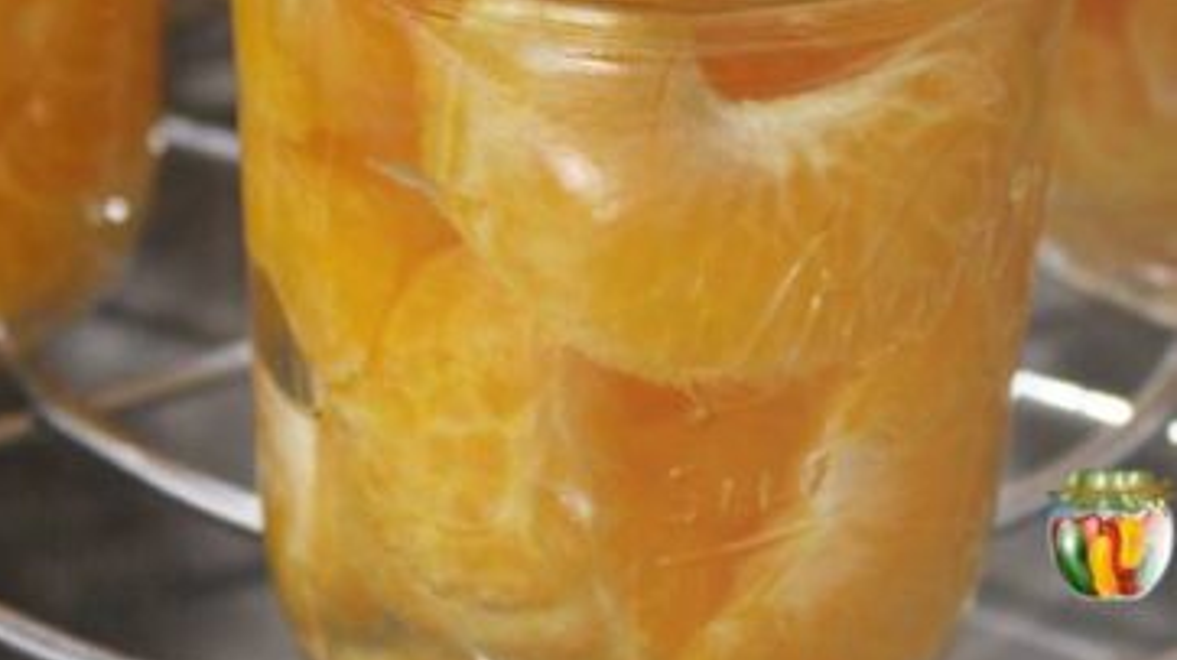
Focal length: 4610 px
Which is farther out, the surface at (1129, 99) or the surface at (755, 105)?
surface at (1129, 99)
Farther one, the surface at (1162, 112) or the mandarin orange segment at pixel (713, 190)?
surface at (1162, 112)
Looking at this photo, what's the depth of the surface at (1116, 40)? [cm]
44.8
